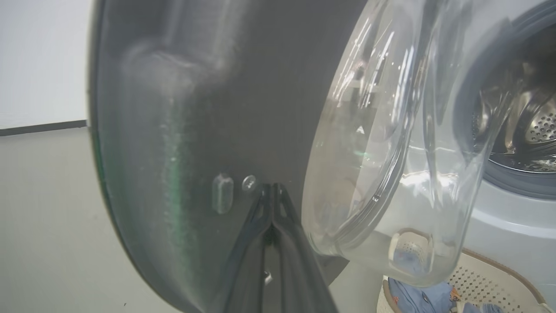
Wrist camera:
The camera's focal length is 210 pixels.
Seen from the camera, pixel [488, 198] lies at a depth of 41.1 centimetres.
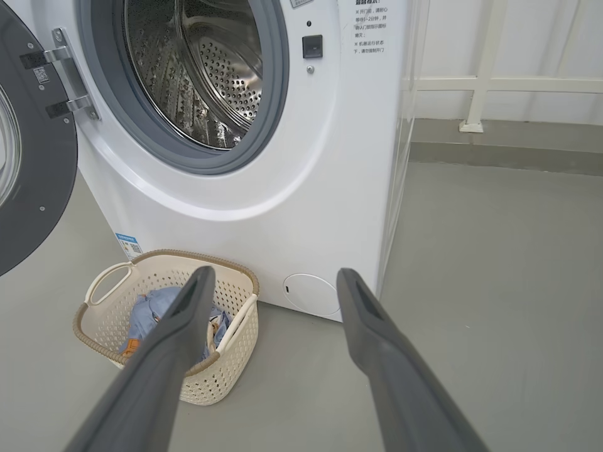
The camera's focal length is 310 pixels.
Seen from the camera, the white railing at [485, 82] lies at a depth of 98.6 centimetres.
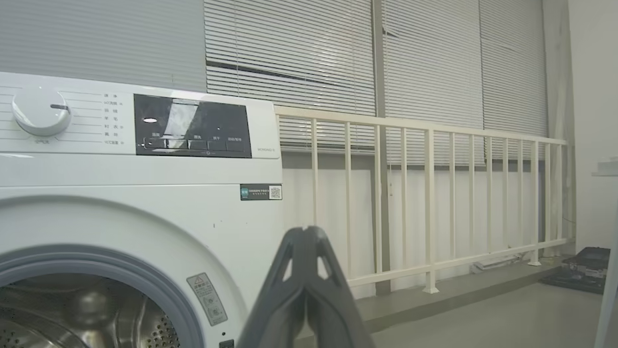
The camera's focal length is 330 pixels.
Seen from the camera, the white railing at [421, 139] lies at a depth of 169.3 centimetres.
